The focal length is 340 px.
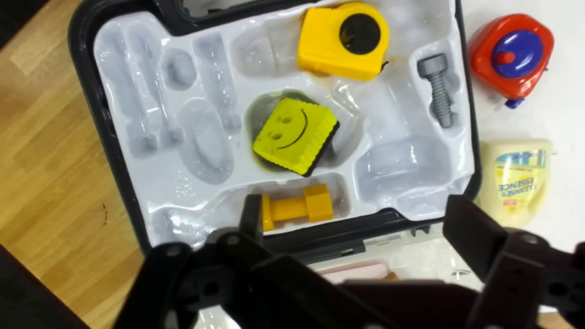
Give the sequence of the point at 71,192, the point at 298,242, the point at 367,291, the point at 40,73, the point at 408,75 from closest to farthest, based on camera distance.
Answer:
1. the point at 367,291
2. the point at 408,75
3. the point at 298,242
4. the point at 40,73
5. the point at 71,192

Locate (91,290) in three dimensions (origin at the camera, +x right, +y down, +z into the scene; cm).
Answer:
(-27.5, 17.1, 45.9)

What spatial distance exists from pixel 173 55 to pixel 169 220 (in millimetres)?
127

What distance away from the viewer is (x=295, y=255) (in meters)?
0.27

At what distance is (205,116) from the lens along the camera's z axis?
252mm

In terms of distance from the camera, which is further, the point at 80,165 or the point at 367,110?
the point at 80,165

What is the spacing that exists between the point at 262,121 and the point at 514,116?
0.744ft

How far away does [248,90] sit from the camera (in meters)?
0.24

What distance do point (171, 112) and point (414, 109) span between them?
0.604ft

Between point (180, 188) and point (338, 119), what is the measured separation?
0.437 ft

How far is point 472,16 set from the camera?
0.28 m

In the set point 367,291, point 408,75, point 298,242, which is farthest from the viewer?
point 298,242

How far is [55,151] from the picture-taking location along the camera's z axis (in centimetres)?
41.4

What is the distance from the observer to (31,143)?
1.352 ft

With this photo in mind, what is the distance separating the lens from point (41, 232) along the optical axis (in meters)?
0.44

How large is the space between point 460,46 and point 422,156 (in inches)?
3.39

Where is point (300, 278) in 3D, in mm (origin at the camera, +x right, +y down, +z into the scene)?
(2, 30, 89)

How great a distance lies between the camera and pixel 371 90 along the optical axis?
0.27 meters

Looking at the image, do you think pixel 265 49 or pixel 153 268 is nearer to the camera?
pixel 153 268

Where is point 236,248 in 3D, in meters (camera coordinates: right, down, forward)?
(-0.018, 0.027, 0.111)

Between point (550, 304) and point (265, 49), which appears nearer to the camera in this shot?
point (550, 304)

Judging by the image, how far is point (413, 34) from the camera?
253 millimetres

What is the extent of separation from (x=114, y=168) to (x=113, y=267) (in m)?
0.26
